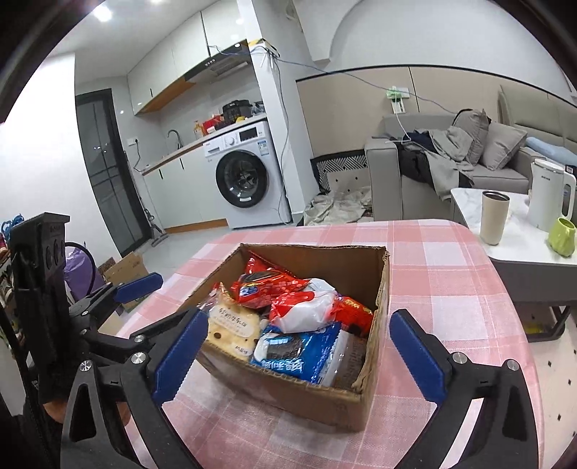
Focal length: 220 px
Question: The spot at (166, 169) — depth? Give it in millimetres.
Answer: 2223 millimetres

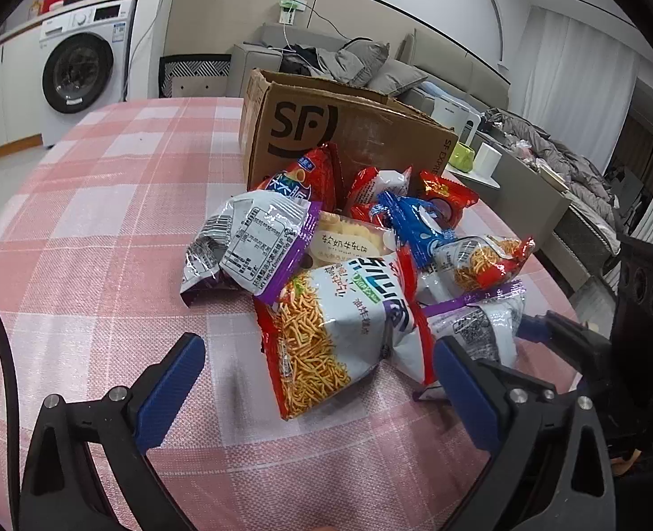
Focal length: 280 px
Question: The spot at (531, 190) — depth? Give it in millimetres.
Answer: 1219 millimetres

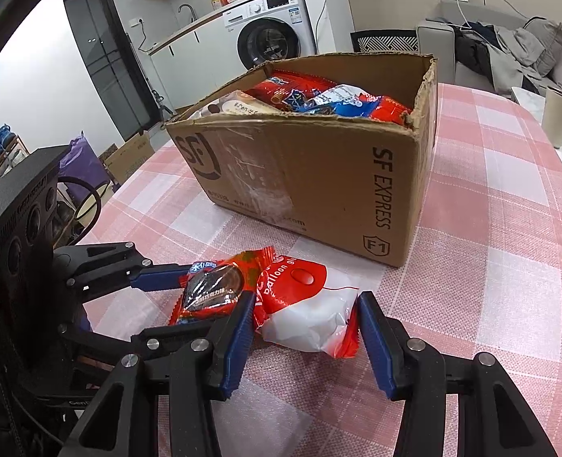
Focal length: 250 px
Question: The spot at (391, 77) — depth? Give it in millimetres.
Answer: 215 millimetres

